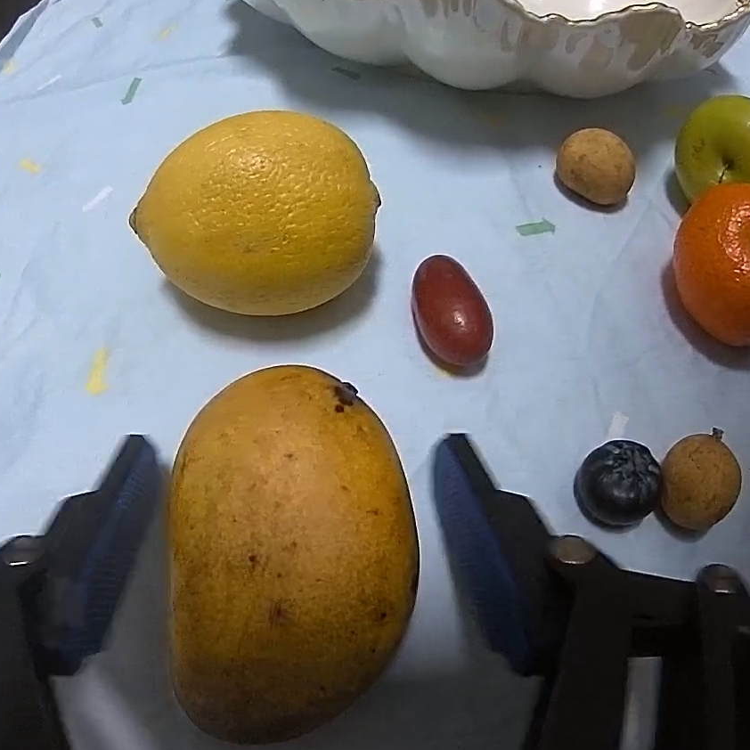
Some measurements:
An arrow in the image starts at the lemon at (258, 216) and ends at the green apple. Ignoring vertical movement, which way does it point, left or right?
right
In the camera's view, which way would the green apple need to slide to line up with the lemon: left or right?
left
